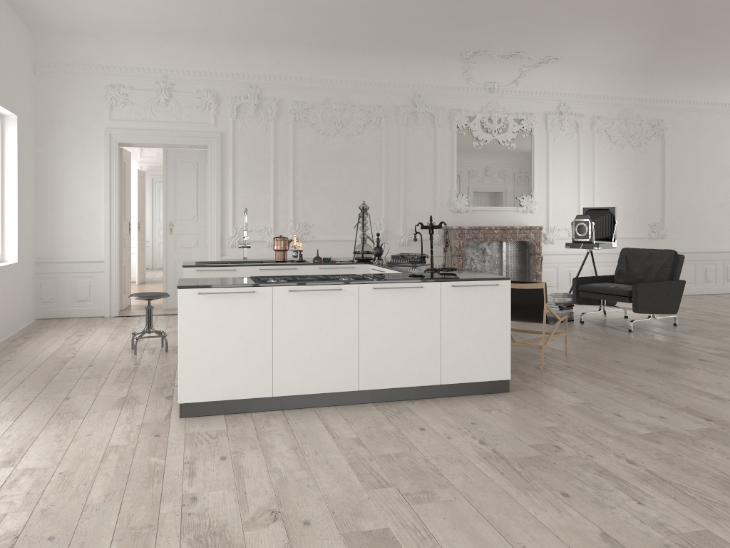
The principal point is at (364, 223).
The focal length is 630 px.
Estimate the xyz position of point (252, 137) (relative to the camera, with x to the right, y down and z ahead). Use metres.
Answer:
(-1.65, -1.26, 9.24)

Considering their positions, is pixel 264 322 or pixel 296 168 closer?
pixel 264 322

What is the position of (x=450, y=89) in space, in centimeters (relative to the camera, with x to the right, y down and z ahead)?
(137, -213, 1003)

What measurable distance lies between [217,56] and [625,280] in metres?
6.40

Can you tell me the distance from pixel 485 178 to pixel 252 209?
378cm

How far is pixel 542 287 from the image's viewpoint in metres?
5.66

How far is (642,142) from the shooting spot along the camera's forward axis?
11.0 m

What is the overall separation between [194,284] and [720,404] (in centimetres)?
384

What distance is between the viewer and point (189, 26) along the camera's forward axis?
8069 millimetres

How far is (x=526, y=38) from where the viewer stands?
8603 mm

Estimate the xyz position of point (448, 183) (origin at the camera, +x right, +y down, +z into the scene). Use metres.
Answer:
(1.34, -0.65, 10.06)

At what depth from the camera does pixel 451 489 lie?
3.10 m

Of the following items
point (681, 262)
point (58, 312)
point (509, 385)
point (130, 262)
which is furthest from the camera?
point (130, 262)

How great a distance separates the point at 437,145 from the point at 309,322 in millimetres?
6053

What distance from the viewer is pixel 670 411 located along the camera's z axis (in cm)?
437

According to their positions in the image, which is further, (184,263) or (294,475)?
(184,263)

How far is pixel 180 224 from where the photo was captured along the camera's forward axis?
9.52 meters

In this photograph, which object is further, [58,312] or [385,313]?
[58,312]

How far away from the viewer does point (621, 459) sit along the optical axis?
11.5ft

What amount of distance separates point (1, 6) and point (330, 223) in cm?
496

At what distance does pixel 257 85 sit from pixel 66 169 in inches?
113

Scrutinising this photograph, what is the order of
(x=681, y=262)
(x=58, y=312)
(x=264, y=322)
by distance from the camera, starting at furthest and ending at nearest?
(x=58, y=312), (x=681, y=262), (x=264, y=322)

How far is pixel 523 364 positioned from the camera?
5.82 m
